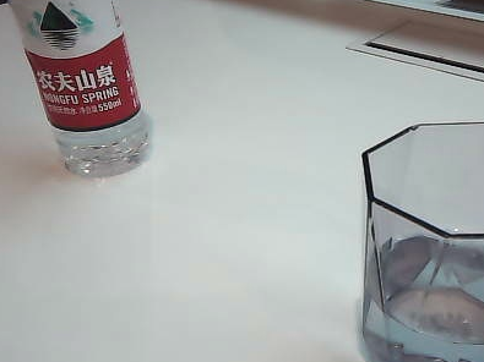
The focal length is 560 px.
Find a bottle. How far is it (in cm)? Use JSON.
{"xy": [79, 60], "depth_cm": 35.2}
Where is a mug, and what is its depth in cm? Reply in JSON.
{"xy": [471, 268], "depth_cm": 18.4}
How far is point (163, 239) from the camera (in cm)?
34.6
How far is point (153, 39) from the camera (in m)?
0.633
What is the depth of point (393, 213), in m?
0.186
